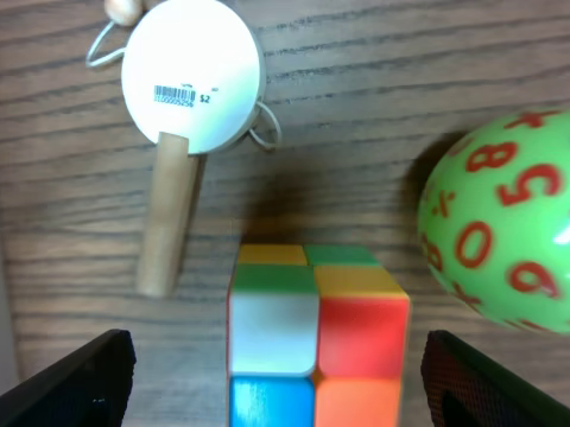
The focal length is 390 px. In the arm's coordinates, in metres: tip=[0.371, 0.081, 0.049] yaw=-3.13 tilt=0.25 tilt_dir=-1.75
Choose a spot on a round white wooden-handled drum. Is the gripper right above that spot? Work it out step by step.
Round white wooden-handled drum: at (192, 61)
Going straight down, the gripper lands at: (270, 343)
Error right in the picture ≈ -0.023 m
Error up in the picture ≈ 0.076 m
Picture right, in the arm's axes = (cos(yaw), sin(yaw)) = (cos(-3.13), sin(-3.13)) = (-1.000, -0.012)
Picture up, in the arm's axes = (-sin(yaw), cos(yaw)) = (0.012, -1.000)
Move = error right × picture right + error up × picture up = -0.023 × (-1.000, -0.012) + 0.076 × (0.012, -1.000) = (0.024, -0.076) m
Goal = tip + move = (0.371, 0.081) + (0.024, -0.076) = (0.395, 0.005) m
Distance to move = √(0.024² + (-0.076)²) = 0.080 m
Lined up (within 0.02 m)? 0.080 ≥ 0.02, so no
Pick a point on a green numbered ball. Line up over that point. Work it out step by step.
Green numbered ball: at (538, 208)
Going straight down, the gripper lands at: (270, 343)
Error right in the picture ≈ 0.062 m
Error up in the picture ≈ 0.036 m
Picture right, in the arm's axes = (cos(yaw), sin(yaw)) = (cos(-3.13), sin(-3.13)) = (-1.000, -0.012)
Picture up, in the arm's axes = (-sin(yaw), cos(yaw)) = (0.012, -1.000)
Move = error right × picture right + error up × picture up = 0.062 × (-1.000, -0.012) + 0.036 × (0.012, -1.000) = (-0.062, -0.037) m
Goal = tip + move = (0.371, 0.081) + (-0.062, -0.037) = (0.309, 0.044) m
Distance to move = √((-0.062)² + (-0.037)²) = 0.072 m
Lined up before moving (within 0.02 m)? 0.072 ≥ 0.02, so no
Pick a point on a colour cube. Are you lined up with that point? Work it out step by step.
Colour cube: at (318, 304)
Going straight down, the gripper lands at: (270, 343)
Error right in the picture ≈ 0.013 m
Error up in the picture ≈ 0.010 m
Picture right, in the arm's axes = (cos(yaw), sin(yaw)) = (cos(-3.13), sin(-3.13)) = (-1.000, -0.012)
Picture up, in the arm's axes = (-sin(yaw), cos(yaw)) = (0.012, -1.000)
Move = error right × picture right + error up × picture up = 0.013 × (-1.000, -0.012) + 0.010 × (0.012, -1.000) = (-0.013, -0.010) m
Goal = tip + move = (0.371, 0.081) + (-0.013, -0.010) = (0.358, 0.071) m
Distance to move = √((-0.013)² + (-0.010)²) = 0.016 m
Lined up (within 0.02 m)? 0.016 < 0.02, so yes
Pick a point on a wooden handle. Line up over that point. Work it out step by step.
Wooden handle: at (173, 178)
Going straight down, the gripper lands at: (270, 343)
Error right in the picture ≈ -0.032 m
Error up in the picture ≈ 0.038 m
Picture right, in the arm's axes = (cos(yaw), sin(yaw)) = (cos(-3.13), sin(-3.13)) = (-1.000, -0.012)
Picture up, in the arm's axes = (-sin(yaw), cos(yaw)) = (0.012, -1.000)
Move = error right × picture right + error up × picture up = -0.032 × (-1.000, -0.012) + 0.038 × (0.012, -1.000) = (0.032, -0.038) m
Goal = tip + move = (0.371, 0.081) + (0.032, -0.038) = (0.403, 0.043) m
Distance to move = √(0.032² + (-0.038)²) = 0.050 m
Lined up before moving (within 0.02 m)? 0.050 ≥ 0.02, so no
